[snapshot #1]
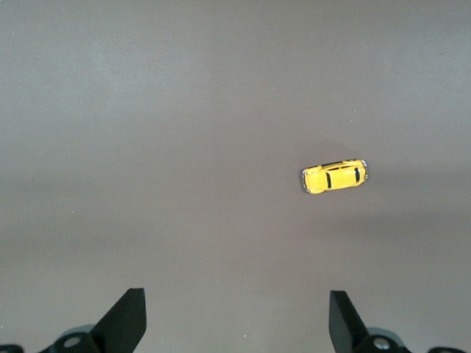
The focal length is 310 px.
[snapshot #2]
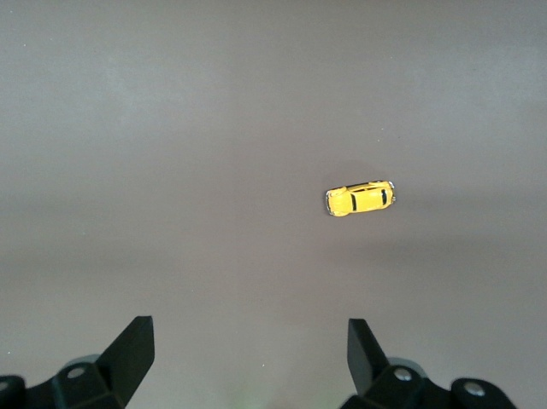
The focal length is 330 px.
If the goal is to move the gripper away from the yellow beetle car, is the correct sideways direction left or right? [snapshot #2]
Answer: left
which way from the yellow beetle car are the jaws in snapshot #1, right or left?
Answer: left
